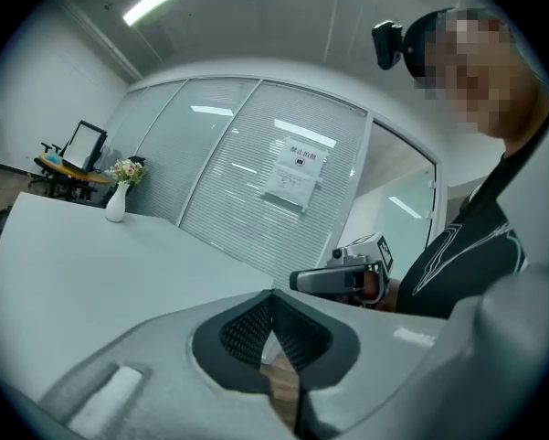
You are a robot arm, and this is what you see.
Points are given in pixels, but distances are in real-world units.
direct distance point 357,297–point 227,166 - 111.3 cm
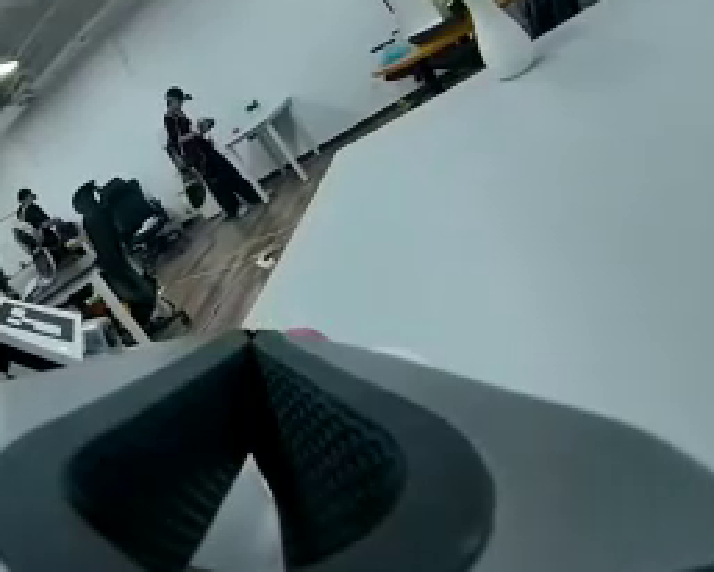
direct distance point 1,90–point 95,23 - 180.8 cm
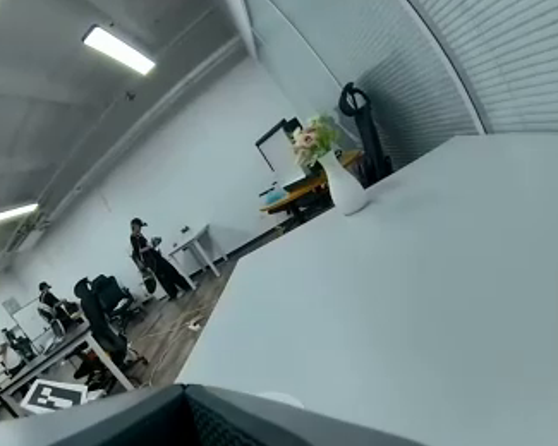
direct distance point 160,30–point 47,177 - 353.8 cm
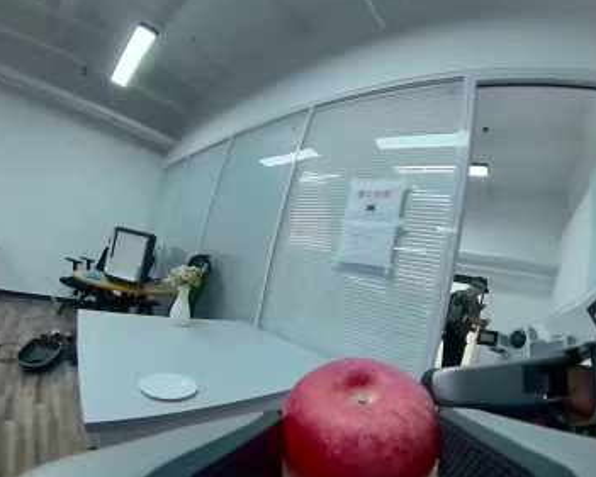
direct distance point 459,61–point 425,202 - 100.5 cm
